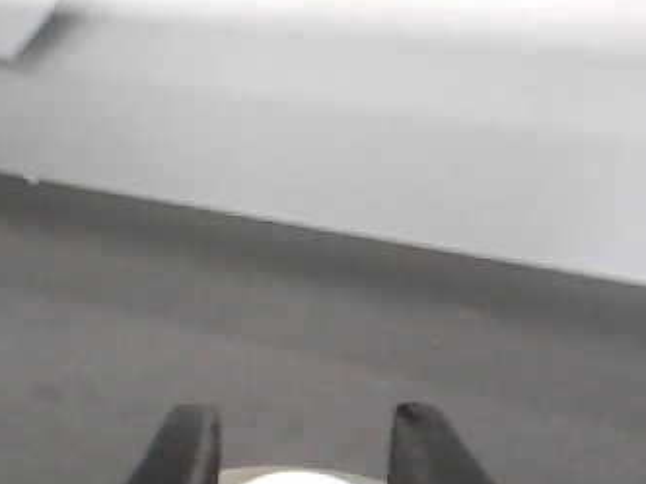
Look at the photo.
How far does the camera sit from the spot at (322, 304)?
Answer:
713 millimeters
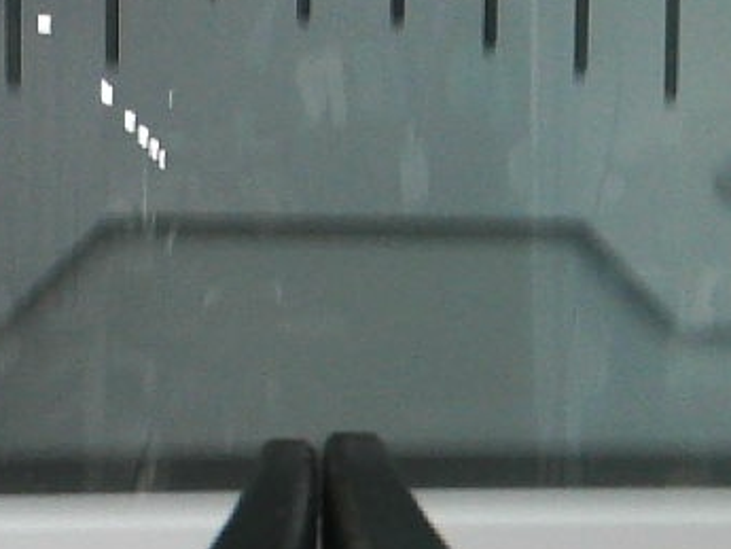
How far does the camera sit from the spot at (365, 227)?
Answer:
1123 millimeters
